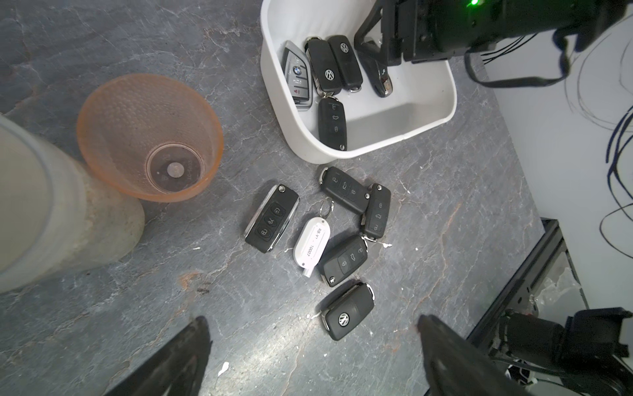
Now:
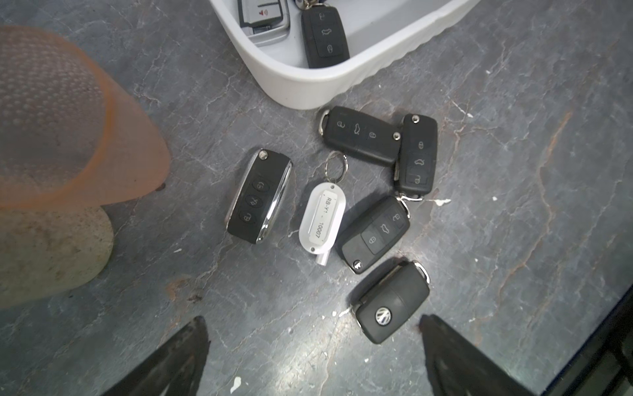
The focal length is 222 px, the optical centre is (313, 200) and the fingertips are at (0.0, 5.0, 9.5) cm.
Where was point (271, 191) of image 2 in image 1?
[284, 217]
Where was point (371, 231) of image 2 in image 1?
[344, 257]
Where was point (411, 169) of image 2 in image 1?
[373, 219]
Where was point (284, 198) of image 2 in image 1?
[289, 222]
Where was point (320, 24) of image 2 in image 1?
[332, 112]
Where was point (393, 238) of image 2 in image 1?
[356, 265]
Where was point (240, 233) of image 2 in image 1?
[255, 243]
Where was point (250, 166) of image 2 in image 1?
[270, 194]
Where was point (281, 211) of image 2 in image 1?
[284, 231]
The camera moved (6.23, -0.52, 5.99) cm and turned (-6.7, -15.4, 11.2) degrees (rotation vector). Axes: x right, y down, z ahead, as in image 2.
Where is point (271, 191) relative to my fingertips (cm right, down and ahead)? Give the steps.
Same point in image 1: (284, 217)
Lens distortion: small
Without the rotation = (284, 217) rotated by (6.7, 15.4, -11.2) degrees = (345, 190)
Parallax in x = 345 - 271 = 74 px
Pixels from centre = 345 - 313 = 32 px
Depth = (focal length * move right - pixels from centre * move ahead) / parallax = (222 * 6.23 - 32 * 5.99) / 74 = (1383.06 - 191.68) / 74 = 1191.38 / 74 = 16.1 cm
Right of the camera = (x - centre x) * depth / focal length = (271 - 313) * 16.1 / 222 = -3.0 cm
Down from the camera = (y - centre y) * depth / focal length = (191 - 200) * 16.1 / 222 = -0.7 cm
From the fingertips = (right, down, depth) - fingertips = (-3.0, -0.7, 16.1) - (0.0, 5.0, 9.5) = (-3.0, -5.7, 6.6) cm
Would closing now pinch that exact spot? no
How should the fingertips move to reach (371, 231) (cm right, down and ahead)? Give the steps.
Same point in image 1: (344, 257)
Lens distortion: small
Without the rotation = (344, 257) rotated by (6.7, 15.4, -11.2) degrees = (416, 220)
Parallax in x = 416 - 371 = 45 px
Pixels from centre = 416 - 313 = 103 px
Depth = (focal length * move right - pixels from centre * move ahead) / parallax = (222 * 6.23 - 103 * 5.99) / 45 = (1383.06 - 616.97) / 45 = 766.09 / 45 = 17.0 cm
Right of the camera = (x - centre x) * depth / focal length = (371 - 313) * 17.0 / 222 = 4.4 cm
Down from the camera = (y - centre y) * depth / focal length = (231 - 200) * 17.0 / 222 = 2.4 cm
From the fingertips = (right, down, depth) - fingertips = (4.4, 2.4, 17.0) - (0.0, 5.0, 9.5) = (4.4, -2.6, 7.5) cm
Would closing now pinch that exact spot? no
